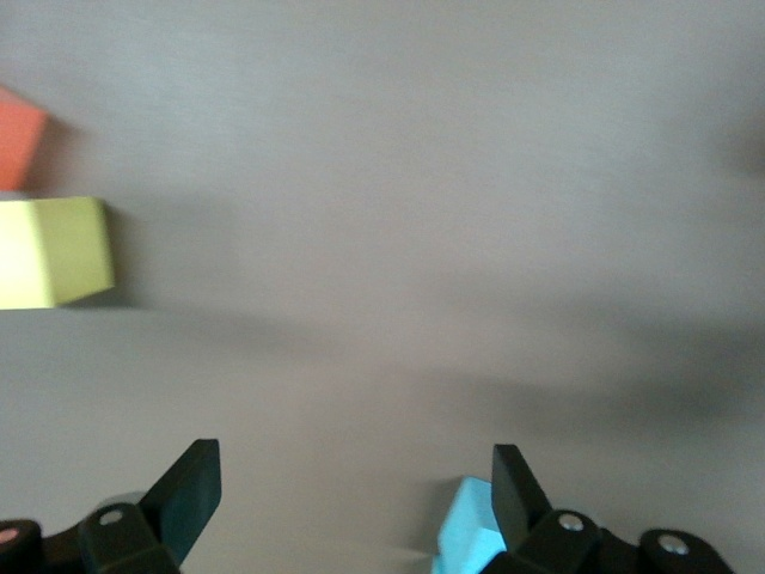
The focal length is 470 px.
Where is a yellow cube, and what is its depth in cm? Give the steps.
Pixel: (54, 239)
Opposite edges: (56, 199), (56, 305)
Size in pixels = 305 − 199 = 106 px
True size ≈ 6.7 cm
Depth = focal length × true size ÷ size in pixels = 470 × 6.7 ÷ 106 = 29.7 cm
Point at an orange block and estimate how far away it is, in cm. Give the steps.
Pixel: (22, 122)
Opposite edges: (23, 101), (23, 182)
Size in pixels = 182 − 101 = 81 px
True size ≈ 5.3 cm
Depth = focal length × true size ÷ size in pixels = 470 × 5.3 ÷ 81 = 30.8 cm
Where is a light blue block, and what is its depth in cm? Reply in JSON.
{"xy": [471, 541], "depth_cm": 30.3}
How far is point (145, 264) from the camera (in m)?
0.324
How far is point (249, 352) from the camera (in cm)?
33.7
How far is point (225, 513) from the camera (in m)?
0.366
